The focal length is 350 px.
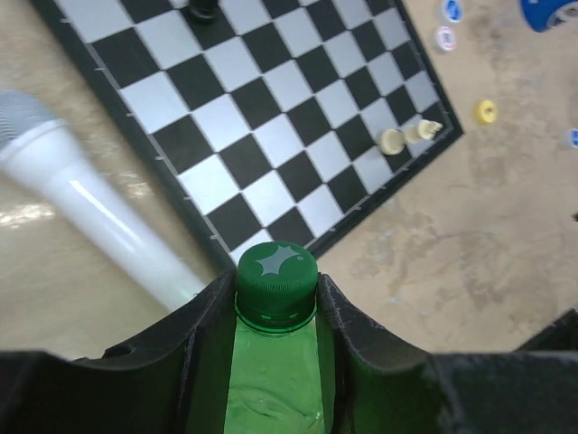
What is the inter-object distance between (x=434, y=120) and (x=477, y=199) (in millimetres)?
126

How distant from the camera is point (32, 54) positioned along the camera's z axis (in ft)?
0.79

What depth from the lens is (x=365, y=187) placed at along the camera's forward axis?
13.30 inches

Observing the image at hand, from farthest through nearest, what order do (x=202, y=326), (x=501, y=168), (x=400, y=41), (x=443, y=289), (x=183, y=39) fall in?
(x=501, y=168) > (x=443, y=289) > (x=400, y=41) > (x=183, y=39) > (x=202, y=326)

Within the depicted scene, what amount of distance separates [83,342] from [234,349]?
17.6 cm

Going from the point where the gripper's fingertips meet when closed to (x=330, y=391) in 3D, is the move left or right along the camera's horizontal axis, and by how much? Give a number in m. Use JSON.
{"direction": "right", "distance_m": 0.017}

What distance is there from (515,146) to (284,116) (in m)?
0.36

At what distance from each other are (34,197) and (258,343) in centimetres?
20.3

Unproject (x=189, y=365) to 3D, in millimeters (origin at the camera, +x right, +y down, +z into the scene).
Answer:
(-23, 32, 76)

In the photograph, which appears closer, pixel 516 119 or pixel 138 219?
pixel 138 219

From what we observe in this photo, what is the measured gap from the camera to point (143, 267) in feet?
0.78

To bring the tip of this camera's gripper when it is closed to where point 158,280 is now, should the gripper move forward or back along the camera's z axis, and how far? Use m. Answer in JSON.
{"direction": "forward", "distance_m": 0.094}

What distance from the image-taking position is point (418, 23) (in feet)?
1.33

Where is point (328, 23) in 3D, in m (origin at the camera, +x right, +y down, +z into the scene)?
(0.031, -0.183, 0.326)

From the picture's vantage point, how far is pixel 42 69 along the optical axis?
0.24m

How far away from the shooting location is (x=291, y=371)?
145 mm

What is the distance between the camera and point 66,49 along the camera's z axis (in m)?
0.23

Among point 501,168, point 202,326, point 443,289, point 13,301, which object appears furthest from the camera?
point 501,168

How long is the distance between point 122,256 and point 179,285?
0.140 feet

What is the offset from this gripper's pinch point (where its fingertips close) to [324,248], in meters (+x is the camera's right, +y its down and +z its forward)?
(0.035, 0.001, 0.168)

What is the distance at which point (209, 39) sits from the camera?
0.28 m

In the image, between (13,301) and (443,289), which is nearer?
(13,301)

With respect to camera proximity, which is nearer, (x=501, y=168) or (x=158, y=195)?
(x=158, y=195)

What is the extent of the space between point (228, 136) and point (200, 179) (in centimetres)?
4.2

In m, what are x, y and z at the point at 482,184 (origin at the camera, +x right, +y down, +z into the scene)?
(0.239, -0.044, 0.445)

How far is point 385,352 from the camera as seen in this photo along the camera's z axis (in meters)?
0.07

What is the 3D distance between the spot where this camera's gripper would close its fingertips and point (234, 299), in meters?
0.02
